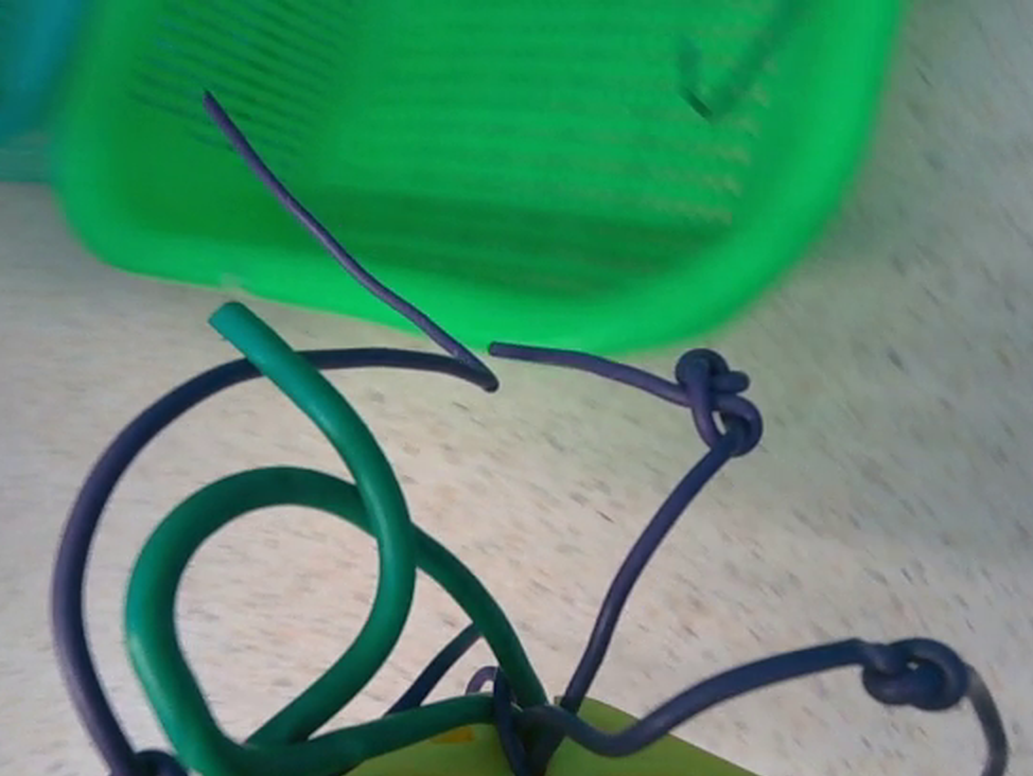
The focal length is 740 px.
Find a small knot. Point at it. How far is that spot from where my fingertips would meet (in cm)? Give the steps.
Where the fingertips would meet: at (534, 737), depth ≈ 9.3 cm
Small knot: at (716, 388), depth ≈ 10.4 cm
Forward = object depth − fingertip depth = 10.4 − 9.3 = 1.1 cm
Right of the fingertips ≈ 2.6 cm
Down from the fingertips ≈ -4.5 cm
Total distance = √(forward² + right² + down²) = √(1.1² + 2.6² + (-4.5)²) = 5.3 cm
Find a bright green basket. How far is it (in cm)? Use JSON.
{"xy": [517, 159], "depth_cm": 29.2}
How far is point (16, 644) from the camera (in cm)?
35.1
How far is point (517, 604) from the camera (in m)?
0.259
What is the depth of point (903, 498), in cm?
22.0
